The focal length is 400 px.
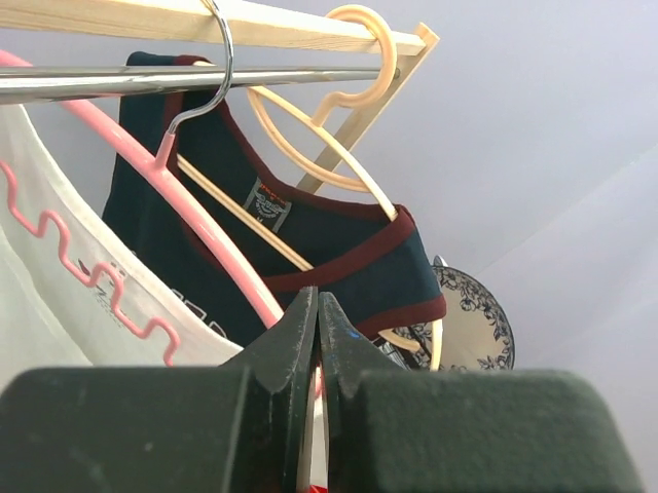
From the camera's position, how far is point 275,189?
35.8cm

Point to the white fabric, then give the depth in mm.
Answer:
(41, 267), 237 mm

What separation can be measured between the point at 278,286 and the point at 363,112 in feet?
0.65

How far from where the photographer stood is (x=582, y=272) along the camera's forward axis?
2.688 feet

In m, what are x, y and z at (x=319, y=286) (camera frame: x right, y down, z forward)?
(-0.001, 0.031, 0.356)

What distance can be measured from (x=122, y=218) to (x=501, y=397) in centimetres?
44.4

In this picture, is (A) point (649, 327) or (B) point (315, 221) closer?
(B) point (315, 221)

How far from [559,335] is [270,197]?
2.479 feet

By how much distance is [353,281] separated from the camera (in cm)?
34.2

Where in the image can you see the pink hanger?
[195,221]

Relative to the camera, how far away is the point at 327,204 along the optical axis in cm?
34.1

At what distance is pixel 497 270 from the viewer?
97.8 cm

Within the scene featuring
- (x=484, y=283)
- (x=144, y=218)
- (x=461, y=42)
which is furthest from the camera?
(x=484, y=283)

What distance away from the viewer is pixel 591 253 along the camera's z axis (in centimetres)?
81.2

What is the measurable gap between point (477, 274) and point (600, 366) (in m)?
0.33

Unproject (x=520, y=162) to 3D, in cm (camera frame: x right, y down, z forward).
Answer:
(36.2, -15.9, 72.6)

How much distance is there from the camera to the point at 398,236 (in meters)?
0.31

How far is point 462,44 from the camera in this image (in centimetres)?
52.1

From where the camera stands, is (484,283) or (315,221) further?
(484,283)
